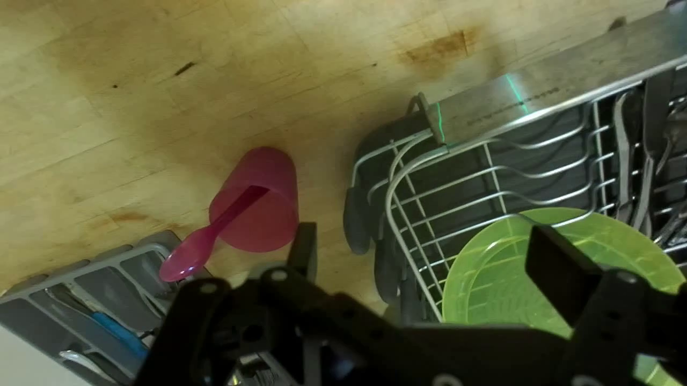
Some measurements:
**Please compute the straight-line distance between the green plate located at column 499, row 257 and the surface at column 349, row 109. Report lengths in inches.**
Roughly 8.3in.

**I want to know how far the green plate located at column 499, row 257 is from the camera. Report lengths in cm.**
The camera is 40.0cm from the green plate located at column 499, row 257.

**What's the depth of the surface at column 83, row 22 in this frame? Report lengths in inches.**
12.6in or so.

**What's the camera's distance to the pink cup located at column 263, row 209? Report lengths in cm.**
Roughly 36.8cm from the viewpoint.

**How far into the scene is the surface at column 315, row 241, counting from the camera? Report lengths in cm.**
Close to 14.4cm.

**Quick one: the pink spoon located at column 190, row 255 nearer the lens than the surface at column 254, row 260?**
Yep

